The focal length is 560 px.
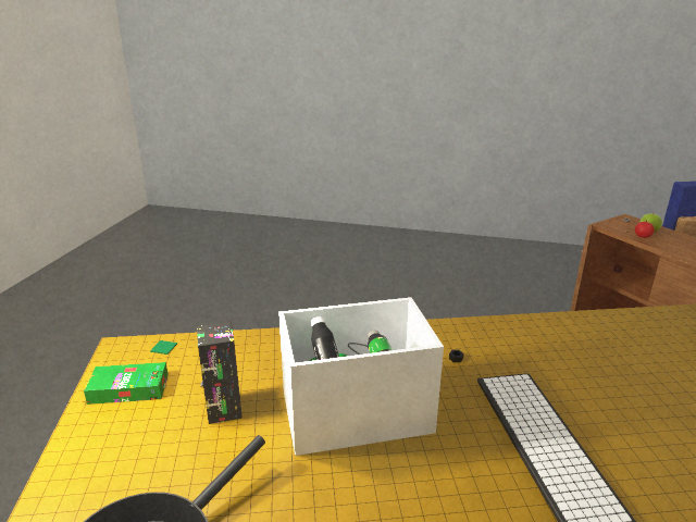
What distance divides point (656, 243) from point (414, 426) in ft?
4.278

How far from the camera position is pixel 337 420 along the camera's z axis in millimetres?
1108

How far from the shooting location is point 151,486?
105.3 centimetres

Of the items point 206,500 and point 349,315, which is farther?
point 349,315

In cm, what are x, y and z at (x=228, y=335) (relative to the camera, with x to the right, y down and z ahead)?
(-24.6, 15.4, 115.0)

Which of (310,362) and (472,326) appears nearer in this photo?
(310,362)

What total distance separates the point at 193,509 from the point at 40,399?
5.986 feet

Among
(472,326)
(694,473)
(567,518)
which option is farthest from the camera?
(472,326)

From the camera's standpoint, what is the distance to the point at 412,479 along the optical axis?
3.512ft

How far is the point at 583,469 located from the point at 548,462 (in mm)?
64

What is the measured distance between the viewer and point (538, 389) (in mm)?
1290

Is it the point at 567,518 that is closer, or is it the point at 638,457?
the point at 567,518

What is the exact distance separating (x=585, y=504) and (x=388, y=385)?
1.335 ft

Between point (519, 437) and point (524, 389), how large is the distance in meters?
0.163

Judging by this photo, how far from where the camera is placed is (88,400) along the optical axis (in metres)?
1.257

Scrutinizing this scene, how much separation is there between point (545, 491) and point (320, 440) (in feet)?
1.427

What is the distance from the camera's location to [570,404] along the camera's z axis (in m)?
1.267

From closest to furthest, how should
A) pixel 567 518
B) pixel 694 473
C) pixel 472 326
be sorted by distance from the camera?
pixel 567 518 → pixel 694 473 → pixel 472 326

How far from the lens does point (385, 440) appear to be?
3.807ft

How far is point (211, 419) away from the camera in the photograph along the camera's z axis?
1.200 m

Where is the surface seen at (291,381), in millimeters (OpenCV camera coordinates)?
(-105, 225, 1043)

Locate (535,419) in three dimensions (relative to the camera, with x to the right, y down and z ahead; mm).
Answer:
(404, 340, 1198)

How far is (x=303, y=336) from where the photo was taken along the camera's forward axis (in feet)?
4.049
